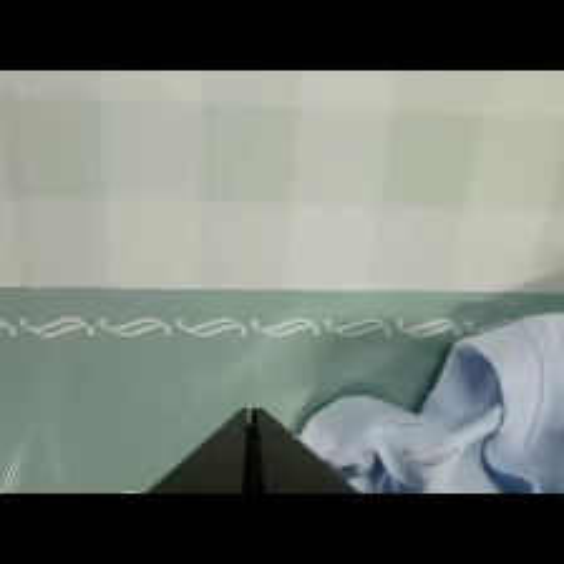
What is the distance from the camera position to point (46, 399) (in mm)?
294

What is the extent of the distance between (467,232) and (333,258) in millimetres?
68

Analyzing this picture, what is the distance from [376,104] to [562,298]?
147mm

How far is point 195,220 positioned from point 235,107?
2.09 inches

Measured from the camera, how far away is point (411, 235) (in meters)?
0.283

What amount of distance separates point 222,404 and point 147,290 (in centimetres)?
7.5

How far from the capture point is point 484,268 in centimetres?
29.5

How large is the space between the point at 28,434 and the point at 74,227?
11.4 centimetres

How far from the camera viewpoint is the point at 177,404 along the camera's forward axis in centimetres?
30.4

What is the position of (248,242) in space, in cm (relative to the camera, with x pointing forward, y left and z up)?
(27.5, -0.1, 3.4)

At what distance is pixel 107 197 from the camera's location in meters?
0.260

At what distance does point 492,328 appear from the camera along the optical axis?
30.7 centimetres

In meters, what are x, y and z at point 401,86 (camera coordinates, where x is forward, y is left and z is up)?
(0.256, -0.069, 0.100)

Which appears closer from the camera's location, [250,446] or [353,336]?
[250,446]

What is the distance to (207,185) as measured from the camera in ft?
0.861

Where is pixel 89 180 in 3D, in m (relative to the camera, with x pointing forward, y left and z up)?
(0.256, 0.069, 0.059)

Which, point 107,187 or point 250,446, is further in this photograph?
point 107,187

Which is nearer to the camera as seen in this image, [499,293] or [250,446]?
[250,446]

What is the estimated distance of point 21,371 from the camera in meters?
0.287

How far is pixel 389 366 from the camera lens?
309mm
